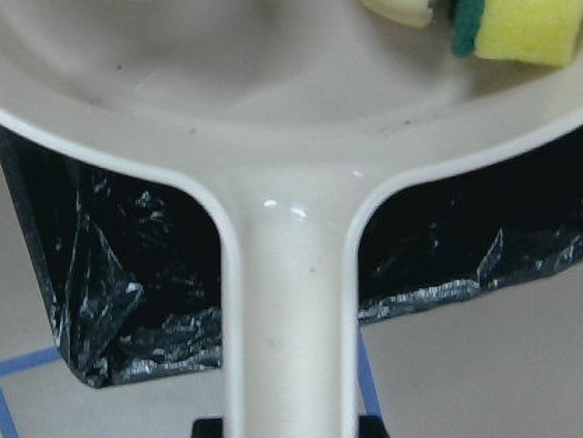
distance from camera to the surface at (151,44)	20.6 centimetres
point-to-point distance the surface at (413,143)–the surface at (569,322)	32.0 centimetres
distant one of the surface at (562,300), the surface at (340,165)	the surface at (562,300)
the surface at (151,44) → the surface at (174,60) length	0.9 centimetres
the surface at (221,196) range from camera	15.6 centimetres
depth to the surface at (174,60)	20.7 centimetres
